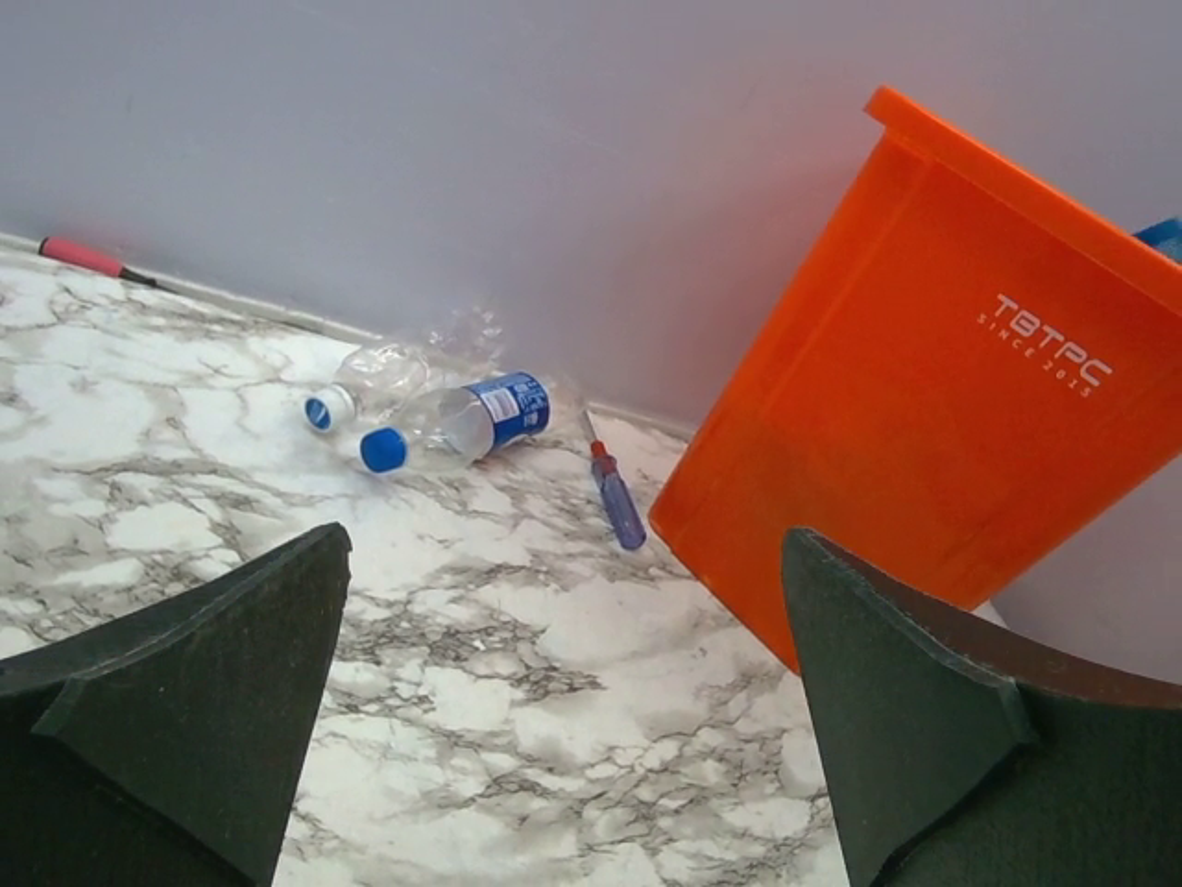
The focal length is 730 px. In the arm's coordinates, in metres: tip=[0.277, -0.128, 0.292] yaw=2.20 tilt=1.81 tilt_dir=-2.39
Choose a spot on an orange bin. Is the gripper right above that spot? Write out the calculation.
Orange bin: at (957, 383)
Going straight down, the gripper lands: below the picture
Gap right in the picture ≈ 0.268 m
Gap up in the picture ≈ 0.291 m
Picture right, in the arm's axes = (cos(yaw), sin(yaw)) = (cos(2.20), sin(2.20)) = (-0.589, 0.808)
Picture up, in the arm's axes = (-sin(yaw), cos(yaw)) = (-0.808, -0.589)
Move = gap right × picture right + gap up × picture up = 0.268 × (-0.589, 0.808) + 0.291 × (-0.808, -0.589) = (-0.393, 0.045) m
Goal = tip + move = (0.277, -0.128) + (-0.393, 0.045) = (-0.116, -0.083) m
Length of the move = √((-0.393)² + 0.045²) = 0.396 m
Lined up (within 0.02 m)? 0.396 ≥ 0.02, so no
